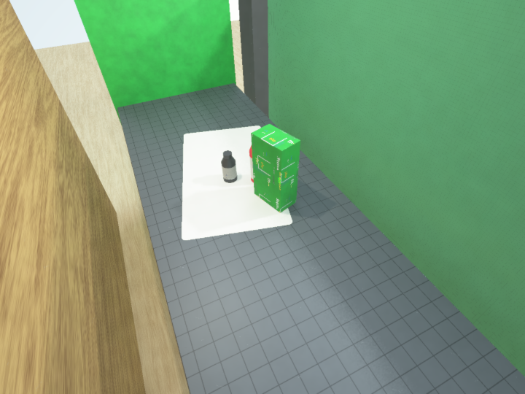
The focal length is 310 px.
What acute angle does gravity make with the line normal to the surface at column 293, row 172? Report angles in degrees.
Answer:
90
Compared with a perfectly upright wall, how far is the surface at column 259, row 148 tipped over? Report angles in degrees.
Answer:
0
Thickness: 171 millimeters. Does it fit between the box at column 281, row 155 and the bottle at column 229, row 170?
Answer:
no
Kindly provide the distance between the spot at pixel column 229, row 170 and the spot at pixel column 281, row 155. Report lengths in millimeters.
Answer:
268
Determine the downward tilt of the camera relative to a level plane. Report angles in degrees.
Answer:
43
